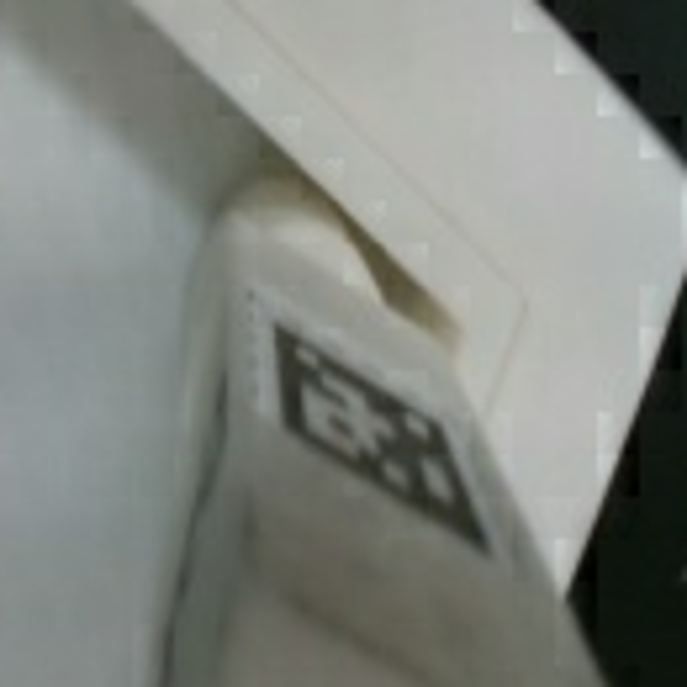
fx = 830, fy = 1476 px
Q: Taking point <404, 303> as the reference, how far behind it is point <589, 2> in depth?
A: 0.023 metres.
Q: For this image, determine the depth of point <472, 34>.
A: 0.124 metres.
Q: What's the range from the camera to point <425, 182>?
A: 0.126 metres.
